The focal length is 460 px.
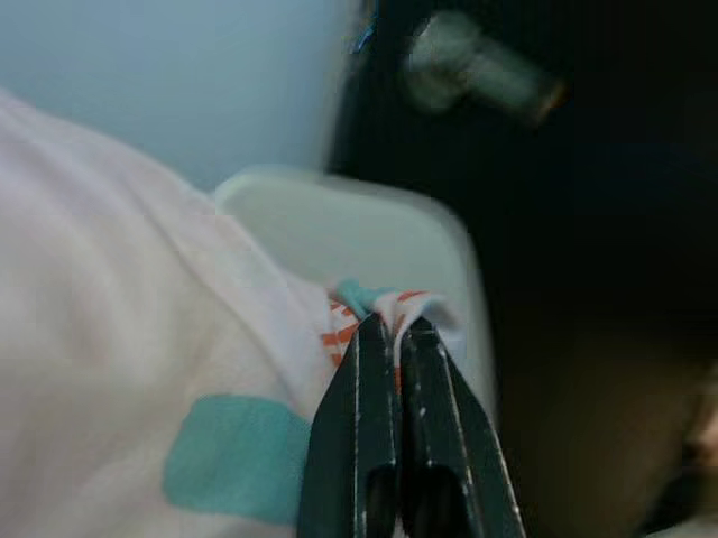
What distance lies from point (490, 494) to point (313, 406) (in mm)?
38

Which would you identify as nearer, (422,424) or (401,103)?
(422,424)

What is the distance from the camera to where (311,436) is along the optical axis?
71mm

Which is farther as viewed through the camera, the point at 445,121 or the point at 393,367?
the point at 445,121

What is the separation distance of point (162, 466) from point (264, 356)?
0.027 m

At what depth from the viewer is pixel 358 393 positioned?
0.250 feet

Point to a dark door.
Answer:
[594,224]

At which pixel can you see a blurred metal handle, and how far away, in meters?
[476, 62], 0.407 meters

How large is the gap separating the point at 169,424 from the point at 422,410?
0.047 meters

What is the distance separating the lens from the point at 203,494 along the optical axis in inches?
3.04

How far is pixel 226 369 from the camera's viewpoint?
0.095 metres

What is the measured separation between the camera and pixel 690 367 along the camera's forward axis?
2.964 feet

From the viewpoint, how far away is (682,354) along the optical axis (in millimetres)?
895

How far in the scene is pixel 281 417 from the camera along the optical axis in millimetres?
87

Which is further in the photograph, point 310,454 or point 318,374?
point 318,374

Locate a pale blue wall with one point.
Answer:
(168, 77)

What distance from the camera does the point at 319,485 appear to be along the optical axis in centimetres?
6.4

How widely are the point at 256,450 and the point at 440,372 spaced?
0.116 feet

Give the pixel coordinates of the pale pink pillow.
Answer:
(123, 335)

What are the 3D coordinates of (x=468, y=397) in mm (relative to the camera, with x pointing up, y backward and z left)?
(-22, -77, -18)

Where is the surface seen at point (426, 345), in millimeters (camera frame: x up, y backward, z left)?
(-14, -85, -12)
